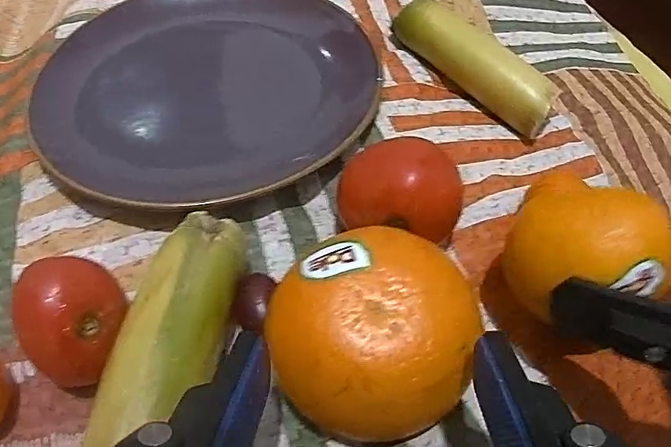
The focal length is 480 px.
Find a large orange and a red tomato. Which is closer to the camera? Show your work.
Large orange: pixel (372, 331), depth ≈ 12.5 cm
Red tomato: pixel (400, 189), depth ≈ 17.4 cm
Compare the depths: 12.5 < 17.4
Answer: large orange
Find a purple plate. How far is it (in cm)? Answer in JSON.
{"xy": [205, 92], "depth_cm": 23.5}
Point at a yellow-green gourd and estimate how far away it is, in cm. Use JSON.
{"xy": [169, 333], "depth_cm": 13.3}
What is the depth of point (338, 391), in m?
0.12
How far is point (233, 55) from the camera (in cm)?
25.3
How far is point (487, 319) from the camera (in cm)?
18.1
